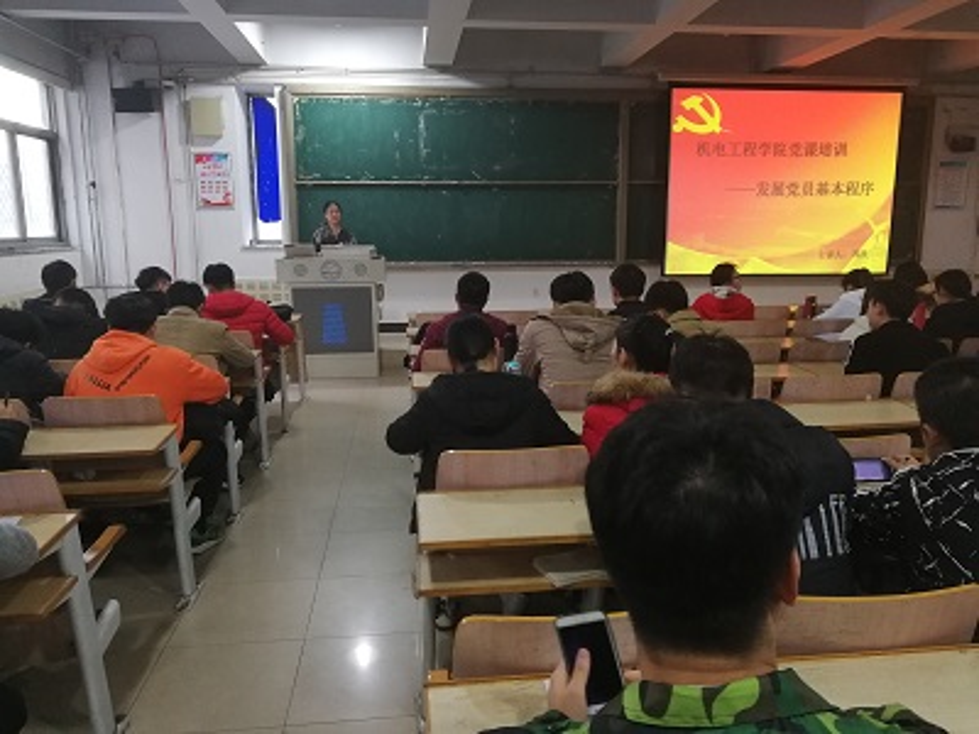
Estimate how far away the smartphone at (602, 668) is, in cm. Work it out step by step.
Edges: (573, 614), (598, 711)
Real span parallel to the image plane ≈ 15.6 cm
Span in pixels = sqrt((598 - 573)^2 + (711 - 614)^2) = 100 px
Focal length ≈ 760 px
Depth = focal length * real span / span in pixels = 760 * 15.6 / 100 = 118.6 cm
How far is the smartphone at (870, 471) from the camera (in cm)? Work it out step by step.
Edges: (854, 470), (892, 470)
Real span parallel to the image plane ≈ 12.1 cm
Span in pixels = 892 - 854 = 38 px
Depth = focal length * real span / span in pixels = 760 * 12.1 / 38 = 242.0 cm
